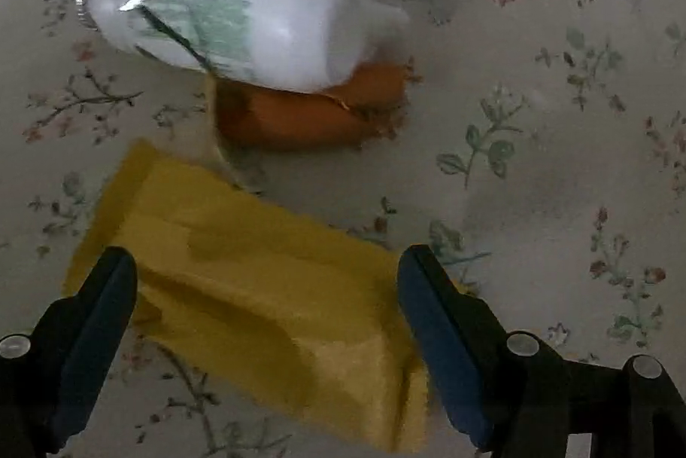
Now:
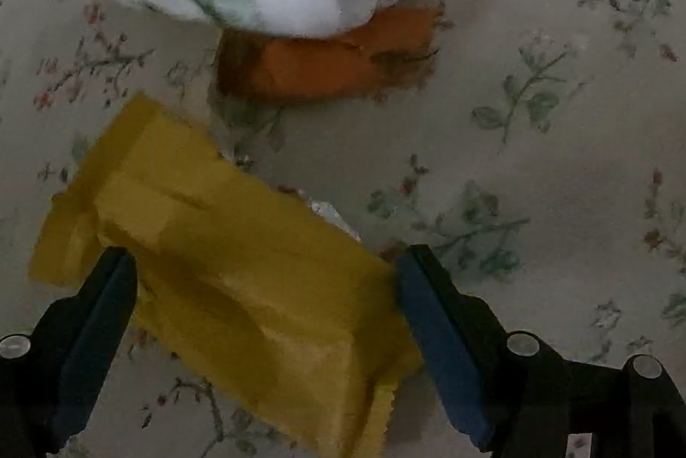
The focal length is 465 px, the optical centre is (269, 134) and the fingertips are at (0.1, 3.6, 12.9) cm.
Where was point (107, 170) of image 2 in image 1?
[121, 213]
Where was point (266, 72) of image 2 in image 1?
[253, 118]
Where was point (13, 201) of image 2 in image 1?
[4, 229]
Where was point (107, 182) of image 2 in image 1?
[122, 225]
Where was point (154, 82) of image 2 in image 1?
[145, 123]
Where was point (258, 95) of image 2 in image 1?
[247, 139]
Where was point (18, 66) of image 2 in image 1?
[6, 97]
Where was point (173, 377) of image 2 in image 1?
[166, 397]
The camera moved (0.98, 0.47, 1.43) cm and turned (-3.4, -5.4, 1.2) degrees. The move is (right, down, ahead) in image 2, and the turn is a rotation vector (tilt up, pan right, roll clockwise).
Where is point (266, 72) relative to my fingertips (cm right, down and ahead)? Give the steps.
Same point in image 1: (253, 118)
Lens distortion: small
Corrected for the turn = (253, 118) rotated by (3.4, 5.4, -1.2) degrees = (296, 90)
Shift in x = 296 - 266 = 30 px
Pixels from centre = 296 - 269 = 27 px
Depth = (focal length × move right - pixels from centre × move ahead) / shift = (465 × 0.98 - 27 × 1.43) / 30 = (455.7 - 38.61) / 30 = 417.09 / 30 = 13.9 cm
Right of the camera = (x - centre x) × depth / focal length = (266 - 269) × 13.9 / 465 = -0.1 cm
Down from the camera = (y - centre y) × depth / focal length = (72 - 134) × 13.9 / 465 = -1.9 cm
Offset = (right, down, depth) - fingertips = (-0.1, -1.9, 13.9) - (0.1, 3.6, 12.9) = (-0.2, -5.5, 1.0) cm
If I closed now, would that point be between the fingertips? no
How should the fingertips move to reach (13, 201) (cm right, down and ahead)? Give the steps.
Same point in image 1: (4, 229)
Lens distortion: too large to triangulate
Estimated depth ≈ 16.7 cm
Right of the camera ≈ -10.4 cm
Down from the camera ≈ 2.7 cm
Offset = (right, down, depth) - fingertips = (-10.4, 2.7, 16.7) - (0.1, 3.6, 12.9) = (-10.5, -0.9, 3.8) cm
If I closed now, would that point be between the fingertips? no
